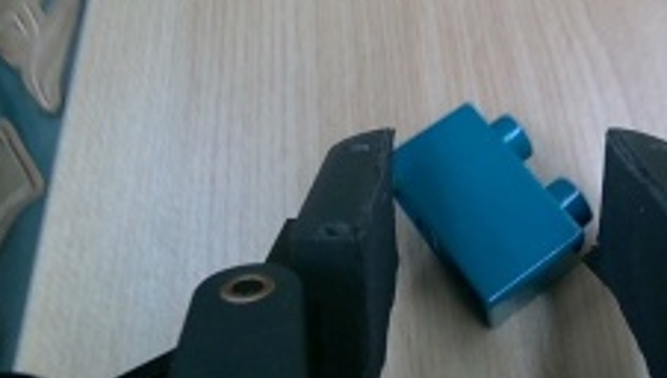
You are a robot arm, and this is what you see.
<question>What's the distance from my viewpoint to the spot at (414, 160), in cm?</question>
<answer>~10.8 centimetres</answer>
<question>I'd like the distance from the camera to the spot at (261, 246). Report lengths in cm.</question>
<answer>~12.5 centimetres</answer>
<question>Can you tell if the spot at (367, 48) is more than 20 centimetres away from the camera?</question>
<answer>no</answer>
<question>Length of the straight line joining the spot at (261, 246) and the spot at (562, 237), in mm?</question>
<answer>~56 millimetres</answer>
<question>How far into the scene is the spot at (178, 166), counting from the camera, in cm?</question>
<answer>~13.7 centimetres</answer>
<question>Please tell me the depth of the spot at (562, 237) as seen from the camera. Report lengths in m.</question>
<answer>~0.096 metres</answer>
